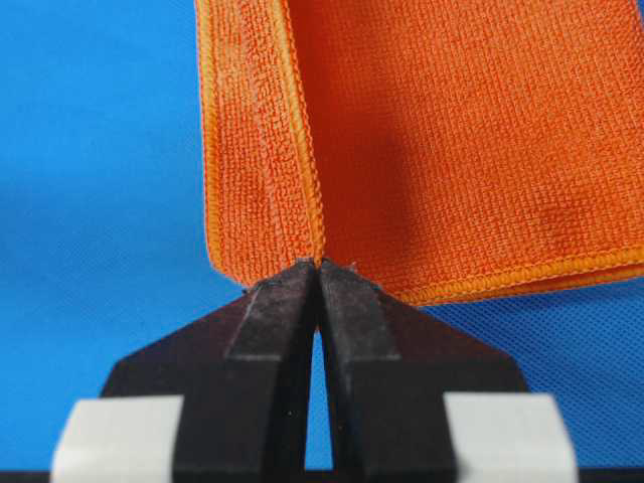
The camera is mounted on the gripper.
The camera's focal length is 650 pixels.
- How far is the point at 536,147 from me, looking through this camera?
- 7.5 inches
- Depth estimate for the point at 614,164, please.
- 7.3 inches
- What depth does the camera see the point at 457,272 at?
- 7.3 inches
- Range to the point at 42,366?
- 9.7 inches
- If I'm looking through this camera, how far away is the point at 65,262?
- 9.8 inches
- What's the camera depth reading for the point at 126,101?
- 9.9 inches
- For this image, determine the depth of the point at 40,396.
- 9.6 inches
